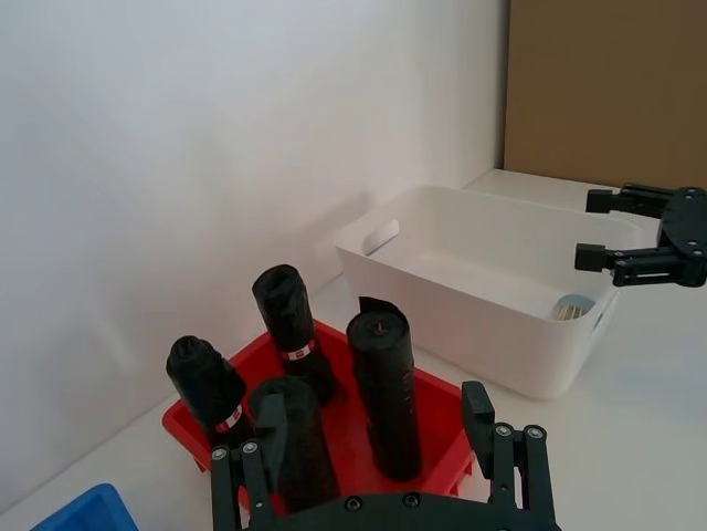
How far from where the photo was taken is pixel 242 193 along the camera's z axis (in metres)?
0.51

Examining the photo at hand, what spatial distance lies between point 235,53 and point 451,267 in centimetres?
39.2

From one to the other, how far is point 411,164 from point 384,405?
488 millimetres

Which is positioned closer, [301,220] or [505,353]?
[505,353]

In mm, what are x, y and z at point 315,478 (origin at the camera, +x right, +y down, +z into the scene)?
(-27, 147, 290)

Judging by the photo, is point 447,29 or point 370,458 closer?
point 370,458

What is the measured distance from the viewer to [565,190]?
0.80m

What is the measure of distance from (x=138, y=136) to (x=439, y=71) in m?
0.49

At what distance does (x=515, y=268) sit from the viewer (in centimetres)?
58.1

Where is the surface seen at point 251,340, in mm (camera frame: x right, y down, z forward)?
(-138, 107, 578)

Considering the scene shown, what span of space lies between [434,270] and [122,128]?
1.403 feet

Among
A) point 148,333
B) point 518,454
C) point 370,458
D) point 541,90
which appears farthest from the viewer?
point 541,90

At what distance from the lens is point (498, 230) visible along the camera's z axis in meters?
0.57

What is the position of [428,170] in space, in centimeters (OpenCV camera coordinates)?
(12.7, -15.5, 76.5)

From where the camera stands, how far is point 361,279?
51.7 cm

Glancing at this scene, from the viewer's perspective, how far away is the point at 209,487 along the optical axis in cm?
40.7

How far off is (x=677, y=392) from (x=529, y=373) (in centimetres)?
15.1

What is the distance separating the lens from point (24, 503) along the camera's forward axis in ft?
1.37

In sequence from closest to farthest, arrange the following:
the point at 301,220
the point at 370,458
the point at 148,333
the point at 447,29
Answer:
1. the point at 370,458
2. the point at 148,333
3. the point at 301,220
4. the point at 447,29

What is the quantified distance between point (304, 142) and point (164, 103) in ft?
0.59

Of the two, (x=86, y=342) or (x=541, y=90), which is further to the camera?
(x=541, y=90)

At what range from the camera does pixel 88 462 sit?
0.45 m

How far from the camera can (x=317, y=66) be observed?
53.6 centimetres
